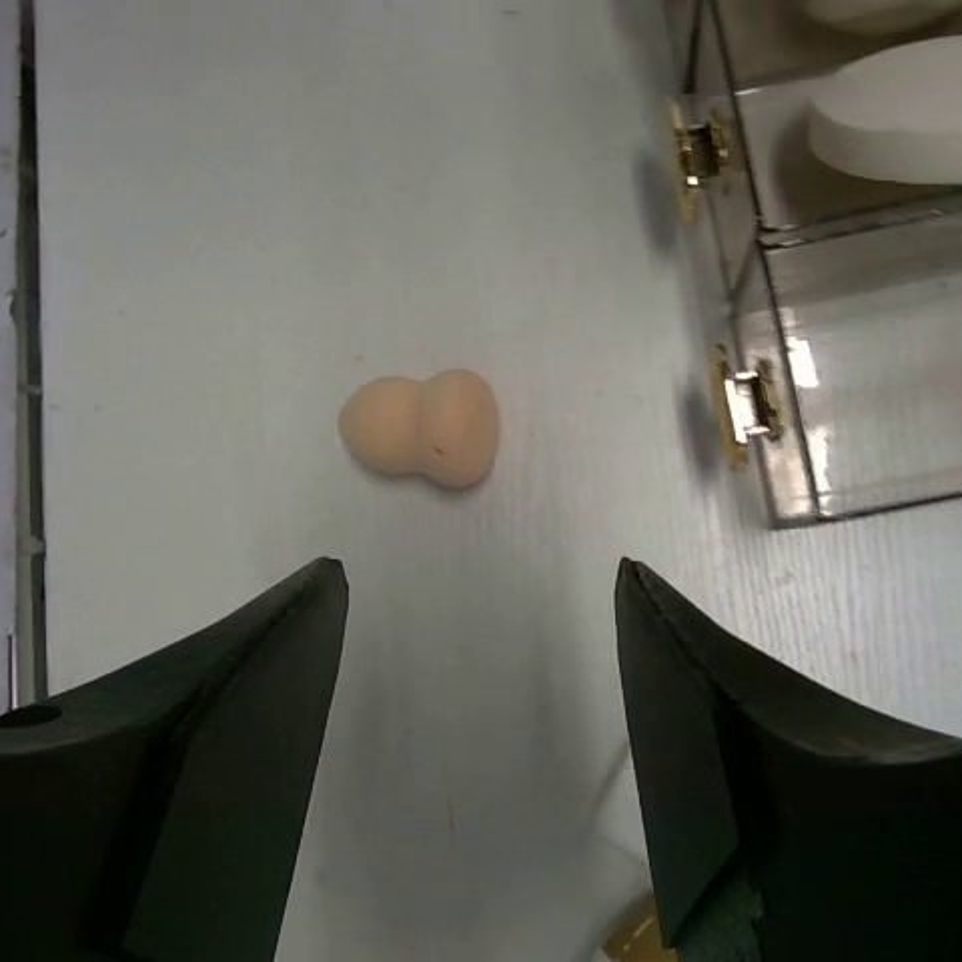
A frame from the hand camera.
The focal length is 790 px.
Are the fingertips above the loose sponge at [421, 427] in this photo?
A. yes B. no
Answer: B.
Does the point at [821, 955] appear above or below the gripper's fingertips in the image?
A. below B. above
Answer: A.
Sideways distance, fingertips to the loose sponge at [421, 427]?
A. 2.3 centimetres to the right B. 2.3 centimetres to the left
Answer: B.
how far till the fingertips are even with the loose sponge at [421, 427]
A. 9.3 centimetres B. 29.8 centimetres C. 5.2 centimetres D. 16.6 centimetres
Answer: A.
